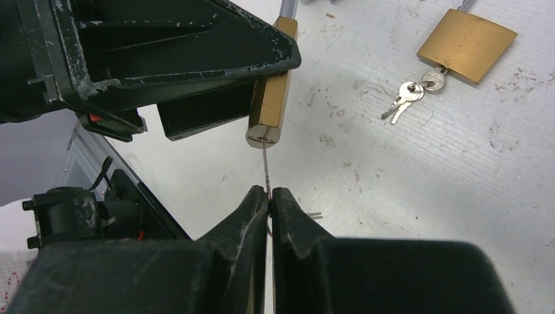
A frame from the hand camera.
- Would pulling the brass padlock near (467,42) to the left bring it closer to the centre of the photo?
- yes
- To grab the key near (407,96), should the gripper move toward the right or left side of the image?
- right
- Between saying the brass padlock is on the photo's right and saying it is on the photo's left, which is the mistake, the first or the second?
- the second
